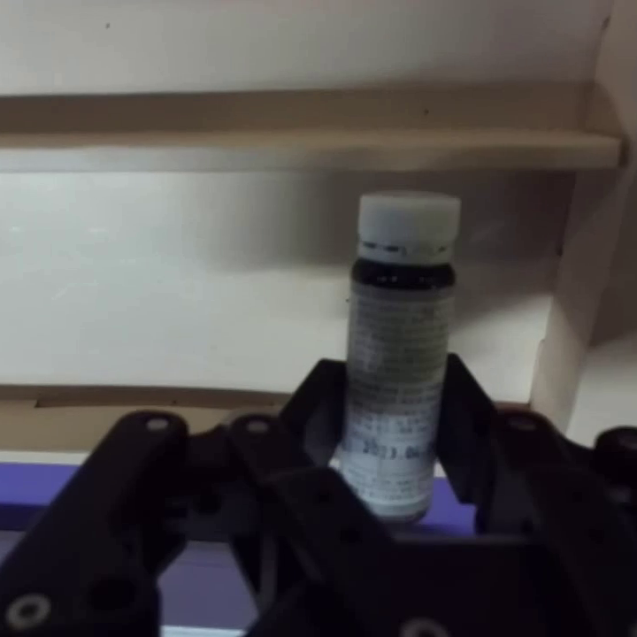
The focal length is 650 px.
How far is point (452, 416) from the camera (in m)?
0.142
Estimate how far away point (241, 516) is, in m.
0.118
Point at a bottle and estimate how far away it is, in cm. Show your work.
Position in the image: (401, 328)
Opposite edges: (346, 352), (447, 361)
Span in the image = √((447 - 346)² + (361 - 352)²) = 101 px
True span ≈ 2.3 cm
Depth = focal length · true span / span in the image = 650 · 2.3 / 101 = 14.8 cm
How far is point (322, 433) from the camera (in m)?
0.124
